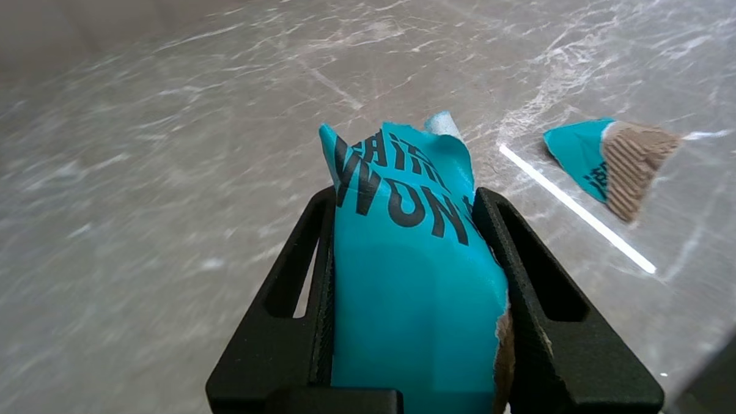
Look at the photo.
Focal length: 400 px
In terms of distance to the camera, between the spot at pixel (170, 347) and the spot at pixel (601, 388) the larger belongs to the spot at pixel (170, 347).
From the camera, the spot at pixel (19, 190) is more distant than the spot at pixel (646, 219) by 39 millimetres.
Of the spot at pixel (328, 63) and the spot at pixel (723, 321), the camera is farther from the spot at pixel (328, 63).
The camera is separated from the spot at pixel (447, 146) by 130 millimetres.
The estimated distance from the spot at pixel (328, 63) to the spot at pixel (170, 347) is 270 millimetres.
